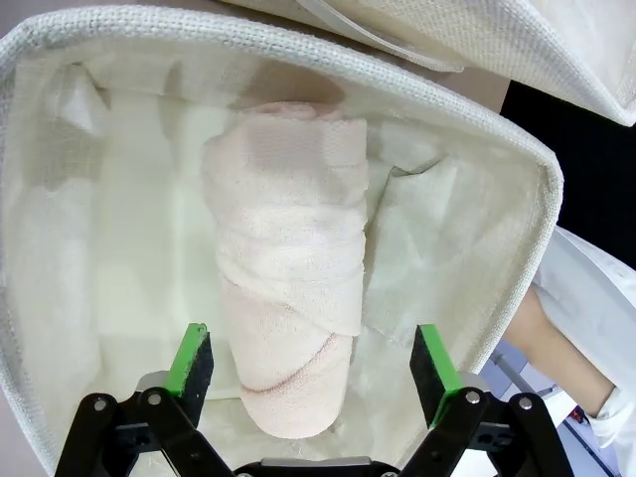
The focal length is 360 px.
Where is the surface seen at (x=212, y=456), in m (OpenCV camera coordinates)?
(-0.026, 0.052, 0.075)

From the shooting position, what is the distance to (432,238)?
22.3 cm

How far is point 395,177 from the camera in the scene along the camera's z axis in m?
0.223

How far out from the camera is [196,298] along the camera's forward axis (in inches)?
9.23

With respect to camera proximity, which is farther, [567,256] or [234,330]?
[567,256]

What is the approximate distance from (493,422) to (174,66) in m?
0.158

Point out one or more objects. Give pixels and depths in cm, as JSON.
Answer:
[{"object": "pink towel", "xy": [289, 288], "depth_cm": 16.2}]

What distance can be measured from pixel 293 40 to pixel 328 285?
11.7cm

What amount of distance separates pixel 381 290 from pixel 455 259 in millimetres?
62

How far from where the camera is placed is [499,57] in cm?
10.1

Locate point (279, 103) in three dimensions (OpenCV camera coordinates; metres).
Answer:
(-0.016, -0.056, 0.135)

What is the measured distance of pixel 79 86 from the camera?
4.80 inches

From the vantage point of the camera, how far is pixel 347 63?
0.256ft

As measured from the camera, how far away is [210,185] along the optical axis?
0.150 m

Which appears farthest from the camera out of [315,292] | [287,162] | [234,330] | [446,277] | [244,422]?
[244,422]

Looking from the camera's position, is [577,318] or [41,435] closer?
[41,435]

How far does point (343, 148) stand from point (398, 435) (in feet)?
0.689

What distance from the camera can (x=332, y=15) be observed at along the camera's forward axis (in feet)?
0.401
